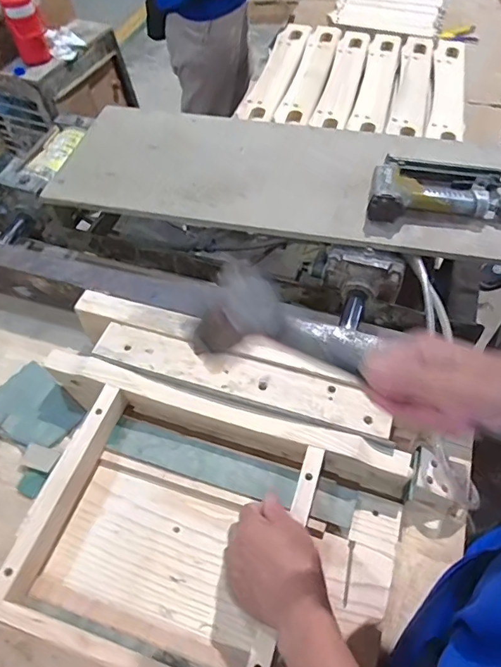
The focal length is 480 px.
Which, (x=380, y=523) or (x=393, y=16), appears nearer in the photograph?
(x=380, y=523)

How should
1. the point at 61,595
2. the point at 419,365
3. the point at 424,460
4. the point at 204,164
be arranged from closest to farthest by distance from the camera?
1. the point at 419,365
2. the point at 61,595
3. the point at 424,460
4. the point at 204,164

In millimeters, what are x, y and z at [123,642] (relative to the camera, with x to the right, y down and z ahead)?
(-130, 317, 489)

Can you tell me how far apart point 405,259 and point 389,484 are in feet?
1.05

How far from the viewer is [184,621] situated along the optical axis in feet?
1.67

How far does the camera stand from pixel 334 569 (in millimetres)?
536

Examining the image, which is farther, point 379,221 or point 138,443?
point 379,221

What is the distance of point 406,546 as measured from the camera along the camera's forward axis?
0.56 m

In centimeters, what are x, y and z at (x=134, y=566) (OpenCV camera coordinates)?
(-13.1, 26.5, 54.2)

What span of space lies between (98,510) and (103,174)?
54.9cm

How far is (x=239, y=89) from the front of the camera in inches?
65.82

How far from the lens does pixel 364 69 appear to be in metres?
1.16

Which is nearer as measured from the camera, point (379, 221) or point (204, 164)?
point (379, 221)

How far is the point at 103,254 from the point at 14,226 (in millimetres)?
158

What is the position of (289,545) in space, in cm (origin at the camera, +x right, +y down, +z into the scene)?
(3.7, 20.2, 45.2)

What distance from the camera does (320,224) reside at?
2.385ft

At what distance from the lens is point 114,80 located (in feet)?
7.33

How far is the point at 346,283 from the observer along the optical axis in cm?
73.6

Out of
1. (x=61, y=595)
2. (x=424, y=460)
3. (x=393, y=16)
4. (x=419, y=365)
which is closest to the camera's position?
(x=419, y=365)

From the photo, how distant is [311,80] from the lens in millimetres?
1086

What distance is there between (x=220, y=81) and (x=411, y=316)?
4.080ft

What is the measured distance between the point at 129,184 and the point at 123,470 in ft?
1.54

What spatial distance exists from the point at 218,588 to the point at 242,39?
161.7cm
